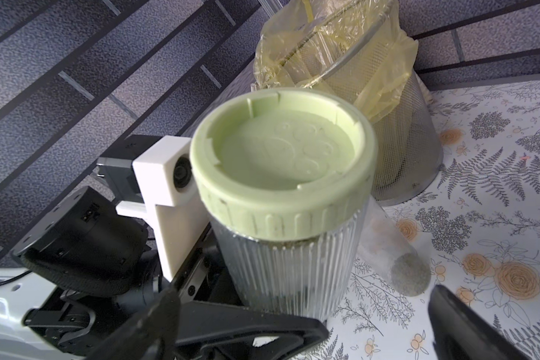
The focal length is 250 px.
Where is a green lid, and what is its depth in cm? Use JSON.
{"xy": [283, 148], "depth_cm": 11.5}
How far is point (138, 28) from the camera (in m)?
0.594
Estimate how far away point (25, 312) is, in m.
0.205
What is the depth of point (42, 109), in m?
0.519
